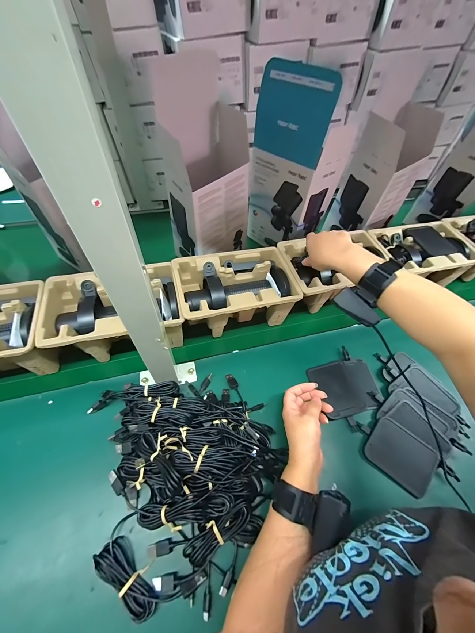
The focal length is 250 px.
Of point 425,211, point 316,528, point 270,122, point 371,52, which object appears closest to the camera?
point 316,528

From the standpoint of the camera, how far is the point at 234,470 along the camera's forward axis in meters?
0.33

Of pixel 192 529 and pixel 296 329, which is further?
pixel 296 329

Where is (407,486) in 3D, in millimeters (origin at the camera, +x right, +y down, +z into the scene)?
(261, 260, 389)

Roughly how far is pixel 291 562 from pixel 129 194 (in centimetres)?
84.2

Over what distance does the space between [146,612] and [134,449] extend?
0.17 m

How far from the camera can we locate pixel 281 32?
0.52 metres

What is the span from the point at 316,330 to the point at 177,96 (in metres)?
0.60

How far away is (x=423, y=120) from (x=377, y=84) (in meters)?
0.19

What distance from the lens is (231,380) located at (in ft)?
1.51

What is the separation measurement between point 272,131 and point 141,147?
1.109 feet

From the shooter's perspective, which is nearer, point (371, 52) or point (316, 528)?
point (316, 528)

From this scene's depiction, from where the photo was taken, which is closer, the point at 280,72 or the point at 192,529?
the point at 192,529

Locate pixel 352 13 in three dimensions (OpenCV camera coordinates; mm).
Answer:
(253, -665, 547)

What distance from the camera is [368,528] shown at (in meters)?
0.28

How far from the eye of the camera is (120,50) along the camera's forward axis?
0.50 meters

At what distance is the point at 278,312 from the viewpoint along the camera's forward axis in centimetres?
51.1

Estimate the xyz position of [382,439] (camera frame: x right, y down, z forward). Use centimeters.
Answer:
(24.0, 20.3, 41.9)

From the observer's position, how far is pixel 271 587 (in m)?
0.28

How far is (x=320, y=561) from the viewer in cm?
25.8

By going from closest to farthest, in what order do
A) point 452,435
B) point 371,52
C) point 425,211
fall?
point 452,435 < point 371,52 < point 425,211

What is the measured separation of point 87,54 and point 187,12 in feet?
0.71

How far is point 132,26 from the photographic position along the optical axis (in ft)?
1.60
